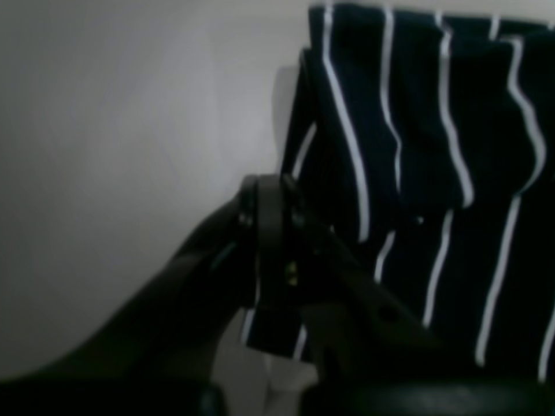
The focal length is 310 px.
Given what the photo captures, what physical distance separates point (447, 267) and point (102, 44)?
0.769 feet

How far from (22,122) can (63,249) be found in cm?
9.0

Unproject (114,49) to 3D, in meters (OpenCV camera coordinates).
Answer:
(-0.101, -0.098, 0.190)

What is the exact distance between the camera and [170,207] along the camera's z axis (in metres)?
0.171

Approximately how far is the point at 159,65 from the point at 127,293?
0.435 ft

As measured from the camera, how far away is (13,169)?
0.633 ft

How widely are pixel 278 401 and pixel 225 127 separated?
0.140 metres

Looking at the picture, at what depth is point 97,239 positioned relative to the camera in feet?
0.578

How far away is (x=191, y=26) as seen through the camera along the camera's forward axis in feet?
0.597

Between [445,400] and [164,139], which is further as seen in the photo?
[164,139]

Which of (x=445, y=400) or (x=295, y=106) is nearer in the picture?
(x=445, y=400)

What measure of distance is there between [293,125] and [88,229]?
0.430 feet

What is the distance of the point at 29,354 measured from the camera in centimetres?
17.6

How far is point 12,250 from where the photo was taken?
0.610 ft

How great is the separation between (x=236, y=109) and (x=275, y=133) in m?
0.026

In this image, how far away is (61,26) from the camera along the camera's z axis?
0.201 meters

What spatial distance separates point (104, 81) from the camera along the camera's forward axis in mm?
188

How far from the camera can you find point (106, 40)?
0.192 m

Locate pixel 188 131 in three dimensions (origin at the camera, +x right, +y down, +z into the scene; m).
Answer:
(-0.050, -0.043, 0.174)

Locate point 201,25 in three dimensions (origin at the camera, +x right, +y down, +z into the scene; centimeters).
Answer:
(-4.4, -10.6, 18.1)
